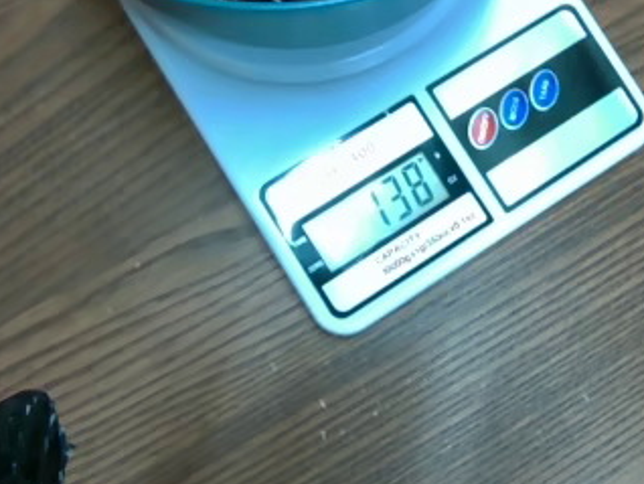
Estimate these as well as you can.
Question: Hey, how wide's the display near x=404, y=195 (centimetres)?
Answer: 2.0 centimetres

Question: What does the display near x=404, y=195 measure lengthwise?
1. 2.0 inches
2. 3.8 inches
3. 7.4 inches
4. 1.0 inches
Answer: 1

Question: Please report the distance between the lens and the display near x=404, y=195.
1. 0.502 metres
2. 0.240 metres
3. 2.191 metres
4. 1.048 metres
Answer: 2

